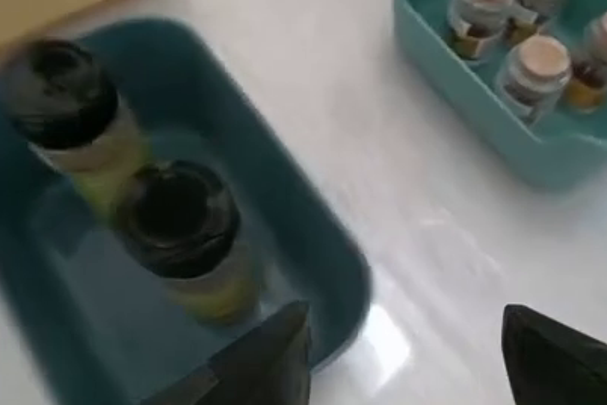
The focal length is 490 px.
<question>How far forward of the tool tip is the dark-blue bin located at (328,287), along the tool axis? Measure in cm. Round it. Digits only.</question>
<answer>15</answer>
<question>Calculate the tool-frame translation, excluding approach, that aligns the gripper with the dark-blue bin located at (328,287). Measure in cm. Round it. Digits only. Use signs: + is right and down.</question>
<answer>(-3, 7)</answer>
